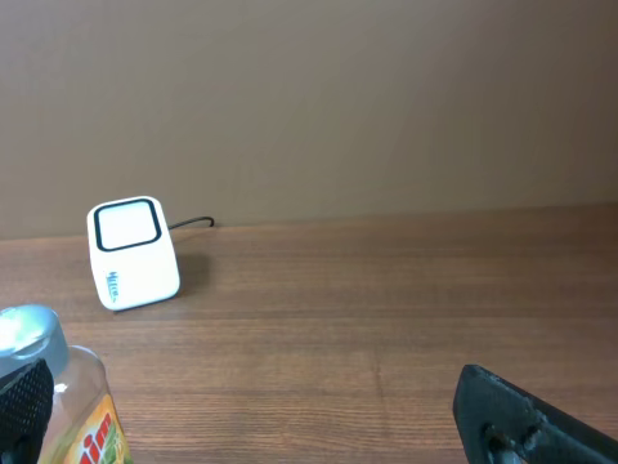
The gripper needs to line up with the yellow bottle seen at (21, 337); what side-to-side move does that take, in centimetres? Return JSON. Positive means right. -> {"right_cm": -9.4}
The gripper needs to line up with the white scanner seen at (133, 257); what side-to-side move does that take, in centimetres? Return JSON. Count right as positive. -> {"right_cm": -13.2}
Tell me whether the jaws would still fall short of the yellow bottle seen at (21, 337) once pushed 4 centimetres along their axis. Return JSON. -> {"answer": true}
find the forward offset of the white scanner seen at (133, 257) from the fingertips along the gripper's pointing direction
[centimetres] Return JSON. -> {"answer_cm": 32.5}
